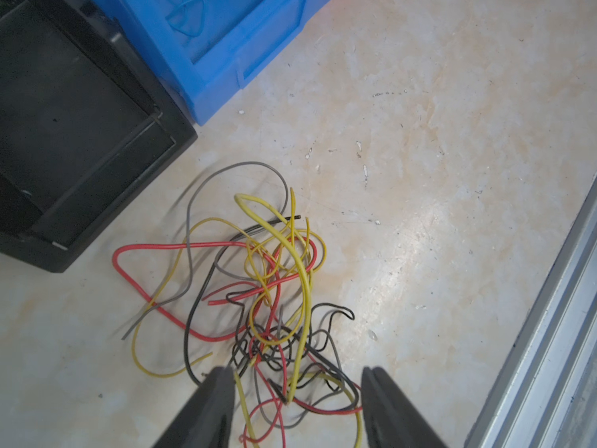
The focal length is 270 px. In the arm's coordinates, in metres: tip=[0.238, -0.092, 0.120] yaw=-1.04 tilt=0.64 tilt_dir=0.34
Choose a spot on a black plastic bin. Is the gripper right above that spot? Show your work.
Black plastic bin: pixel (42, 126)
Going straight down, the gripper lands at: (271, 319)
Error right in the image ≈ -0.164 m
Error up in the image ≈ 0.128 m
Image right, in the arm's axes = (cos(yaw), sin(yaw)) = (cos(-1.04), sin(-1.04)) = (0.506, -0.862)
Image up, in the arm's axes = (-sin(yaw), cos(yaw)) = (0.862, 0.506)
Move = error right × image right + error up × image up = -0.164 × (0.506, -0.862) + 0.128 × (0.862, 0.506) = (0.027, 0.206) m
New position = tip + move = (0.238, -0.092) + (0.027, 0.206) = (0.265, 0.114) m
Length of the move = √(0.027² + 0.206²) = 0.208 m
Lined up (within 0.02 m)? 0.208 ≥ 0.02, so no
